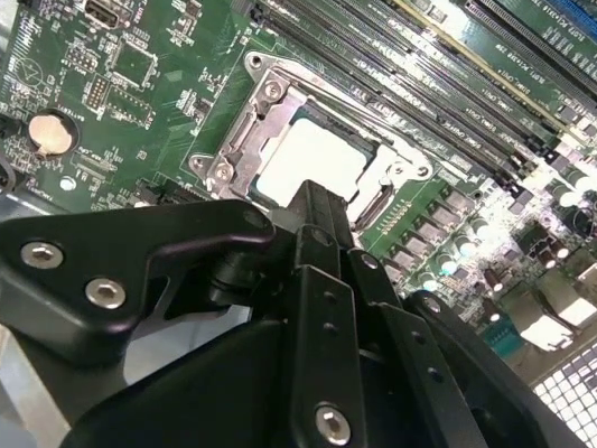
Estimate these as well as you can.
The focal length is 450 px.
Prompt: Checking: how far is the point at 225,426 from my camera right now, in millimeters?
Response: about 65 mm

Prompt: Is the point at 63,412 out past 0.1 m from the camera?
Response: no

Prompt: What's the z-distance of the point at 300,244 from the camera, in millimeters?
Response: about 117 mm

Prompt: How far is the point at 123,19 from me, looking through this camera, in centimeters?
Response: about 18.7 cm

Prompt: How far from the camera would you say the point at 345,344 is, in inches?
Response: about 3.3 in

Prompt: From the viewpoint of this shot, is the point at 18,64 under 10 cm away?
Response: no

